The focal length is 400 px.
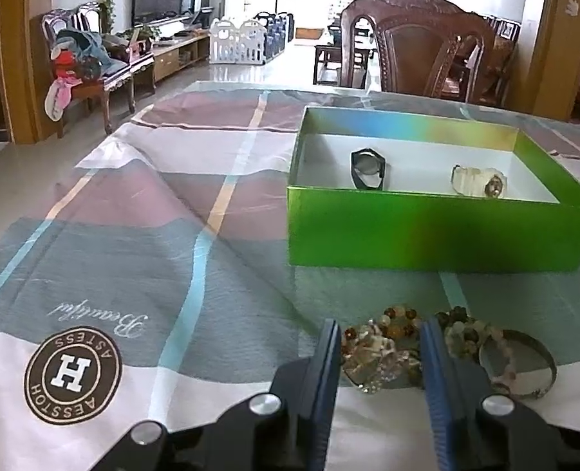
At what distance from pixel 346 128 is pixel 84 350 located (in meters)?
0.365

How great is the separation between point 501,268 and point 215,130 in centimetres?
44.5

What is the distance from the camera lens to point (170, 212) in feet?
1.263

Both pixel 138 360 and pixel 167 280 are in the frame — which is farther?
pixel 167 280

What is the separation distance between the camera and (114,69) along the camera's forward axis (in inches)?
108.11

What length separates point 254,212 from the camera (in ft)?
1.294

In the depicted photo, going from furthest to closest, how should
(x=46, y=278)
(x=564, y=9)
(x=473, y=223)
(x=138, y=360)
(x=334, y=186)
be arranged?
1. (x=564, y=9)
2. (x=334, y=186)
3. (x=46, y=278)
4. (x=473, y=223)
5. (x=138, y=360)

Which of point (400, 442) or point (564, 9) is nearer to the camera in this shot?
point (400, 442)

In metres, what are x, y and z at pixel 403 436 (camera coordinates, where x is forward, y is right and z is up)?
(0.198, 0.059, -0.115)

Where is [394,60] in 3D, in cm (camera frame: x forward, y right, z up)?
(101.5, 27.9, 49.8)

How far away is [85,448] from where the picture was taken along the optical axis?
18.8 cm

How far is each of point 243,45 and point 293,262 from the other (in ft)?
15.987

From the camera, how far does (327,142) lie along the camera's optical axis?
0.464 meters

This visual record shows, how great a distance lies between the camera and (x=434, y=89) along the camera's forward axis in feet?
3.359

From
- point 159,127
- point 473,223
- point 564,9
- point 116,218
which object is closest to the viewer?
point 473,223

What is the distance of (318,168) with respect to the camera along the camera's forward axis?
459 millimetres

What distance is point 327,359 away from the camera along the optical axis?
9.9cm

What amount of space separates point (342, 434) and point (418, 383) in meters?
0.061

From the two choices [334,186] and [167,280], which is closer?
[167,280]

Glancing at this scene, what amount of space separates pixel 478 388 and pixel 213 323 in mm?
218

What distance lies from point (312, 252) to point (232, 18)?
5.269 m

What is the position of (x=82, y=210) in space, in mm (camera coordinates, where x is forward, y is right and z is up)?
(397, -234, 26)

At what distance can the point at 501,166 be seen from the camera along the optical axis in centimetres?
44.7
